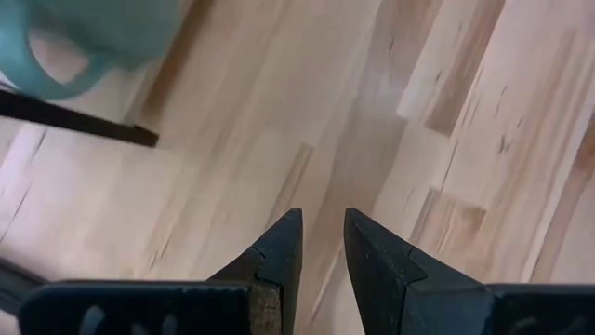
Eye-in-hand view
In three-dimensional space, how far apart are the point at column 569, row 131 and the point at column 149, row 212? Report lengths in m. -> 0.319 m.
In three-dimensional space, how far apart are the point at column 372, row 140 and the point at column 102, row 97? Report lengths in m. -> 0.184 m.
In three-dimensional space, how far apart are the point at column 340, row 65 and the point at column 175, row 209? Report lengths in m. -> 0.167 m.
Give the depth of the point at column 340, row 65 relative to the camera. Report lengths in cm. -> 23.1 cm.
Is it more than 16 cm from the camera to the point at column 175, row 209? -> Yes.
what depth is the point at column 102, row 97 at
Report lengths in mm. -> 188 mm.
